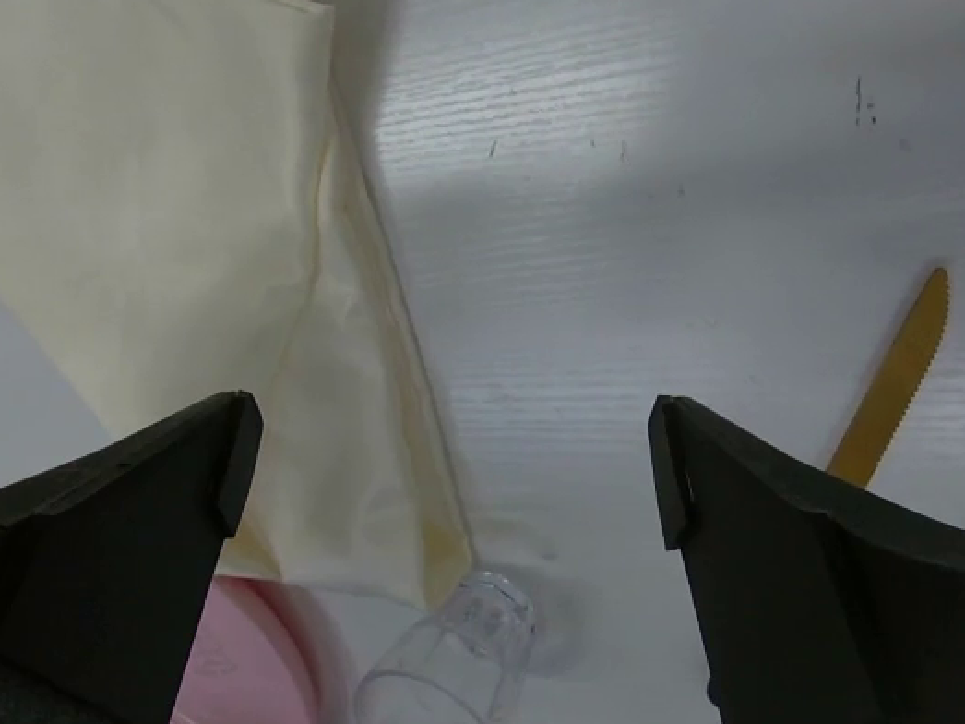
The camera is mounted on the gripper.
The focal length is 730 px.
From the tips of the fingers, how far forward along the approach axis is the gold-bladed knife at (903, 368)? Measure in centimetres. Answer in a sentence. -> The forward distance from the fingertips along the gripper's axis to the gold-bladed knife at (903, 368) is 5.5 centimetres.
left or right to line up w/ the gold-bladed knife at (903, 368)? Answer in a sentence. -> To line up with the gold-bladed knife at (903, 368), the gripper must shift right.
